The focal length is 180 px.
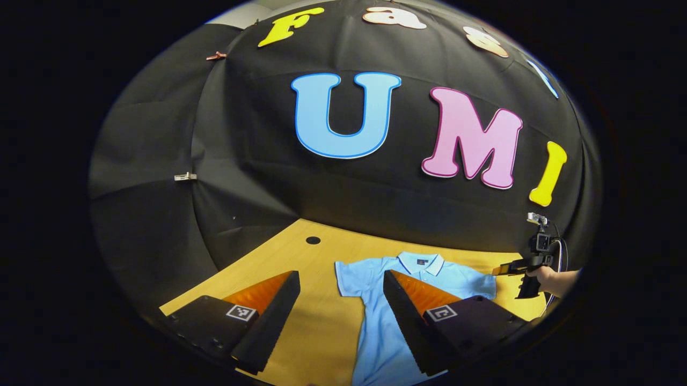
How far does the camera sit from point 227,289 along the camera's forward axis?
290mm

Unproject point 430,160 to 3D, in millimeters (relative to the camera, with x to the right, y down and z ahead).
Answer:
(246, -112, 423)

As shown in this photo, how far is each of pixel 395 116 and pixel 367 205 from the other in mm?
329

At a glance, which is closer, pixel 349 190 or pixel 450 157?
pixel 450 157

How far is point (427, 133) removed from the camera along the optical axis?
399 millimetres

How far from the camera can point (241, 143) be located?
22.32 inches

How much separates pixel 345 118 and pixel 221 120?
0.522 metres

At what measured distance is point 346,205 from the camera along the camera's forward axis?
0.584m

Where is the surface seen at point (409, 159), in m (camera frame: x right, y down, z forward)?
(0.188, -0.114, 0.445)

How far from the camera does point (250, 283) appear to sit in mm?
335

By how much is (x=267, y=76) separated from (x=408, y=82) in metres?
0.509

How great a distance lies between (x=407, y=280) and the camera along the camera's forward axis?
0.118 metres

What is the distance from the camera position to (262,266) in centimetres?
40.7

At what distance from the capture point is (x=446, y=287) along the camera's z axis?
35.0 cm

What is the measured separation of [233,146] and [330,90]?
452 millimetres

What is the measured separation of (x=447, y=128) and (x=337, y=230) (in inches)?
21.52

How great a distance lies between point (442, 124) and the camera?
0.373 meters

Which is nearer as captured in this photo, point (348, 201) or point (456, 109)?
point (456, 109)

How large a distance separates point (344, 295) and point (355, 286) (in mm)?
44

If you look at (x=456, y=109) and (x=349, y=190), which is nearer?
(x=456, y=109)

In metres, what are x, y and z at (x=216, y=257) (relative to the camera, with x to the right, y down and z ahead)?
(-0.571, 0.319, 0.557)
